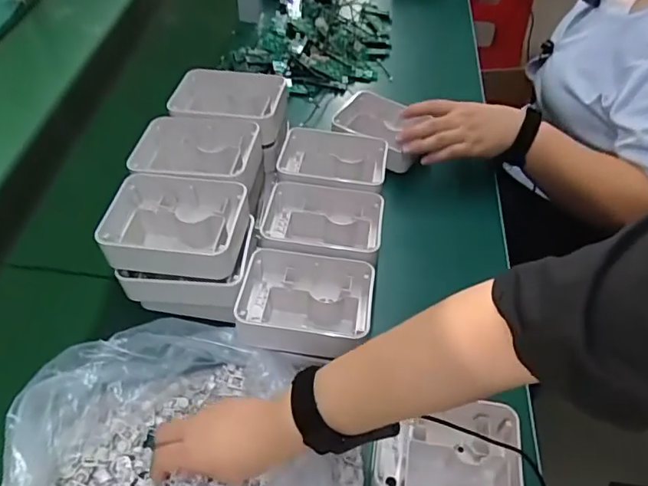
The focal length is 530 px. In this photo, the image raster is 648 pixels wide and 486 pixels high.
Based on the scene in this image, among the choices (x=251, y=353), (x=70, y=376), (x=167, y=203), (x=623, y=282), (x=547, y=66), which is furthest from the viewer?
(x=547, y=66)

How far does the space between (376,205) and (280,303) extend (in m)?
0.161

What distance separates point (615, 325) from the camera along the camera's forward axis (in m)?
0.267

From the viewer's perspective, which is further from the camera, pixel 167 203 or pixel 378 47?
pixel 378 47

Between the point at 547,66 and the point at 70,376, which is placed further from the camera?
the point at 547,66

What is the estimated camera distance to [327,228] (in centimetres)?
58.4

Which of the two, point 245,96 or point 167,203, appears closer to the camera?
point 167,203

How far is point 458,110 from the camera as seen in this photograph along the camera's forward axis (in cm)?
68.9

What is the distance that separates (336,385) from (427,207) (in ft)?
1.368

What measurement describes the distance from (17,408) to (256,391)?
19.4 cm

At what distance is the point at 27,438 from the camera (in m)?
0.408

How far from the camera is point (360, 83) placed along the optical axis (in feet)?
2.831

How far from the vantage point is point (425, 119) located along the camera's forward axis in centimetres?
68.8

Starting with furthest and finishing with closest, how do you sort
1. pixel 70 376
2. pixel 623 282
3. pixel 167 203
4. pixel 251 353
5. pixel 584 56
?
pixel 584 56 > pixel 167 203 > pixel 251 353 > pixel 70 376 > pixel 623 282

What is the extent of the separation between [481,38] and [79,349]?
2.234 metres

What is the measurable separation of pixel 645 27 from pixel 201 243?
0.608m

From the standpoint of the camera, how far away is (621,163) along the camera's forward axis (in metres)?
0.677

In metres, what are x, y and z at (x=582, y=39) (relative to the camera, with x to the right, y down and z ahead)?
(0.377, -0.297, 0.774)

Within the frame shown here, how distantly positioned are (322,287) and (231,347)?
0.376ft

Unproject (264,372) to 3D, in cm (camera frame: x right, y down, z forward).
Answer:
(-5.5, 11.9, 48.3)

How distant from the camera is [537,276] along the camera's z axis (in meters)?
0.323

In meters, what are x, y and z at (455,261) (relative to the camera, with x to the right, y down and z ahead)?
(0.190, 0.027, 0.768)

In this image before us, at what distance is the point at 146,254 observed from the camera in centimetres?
48.1
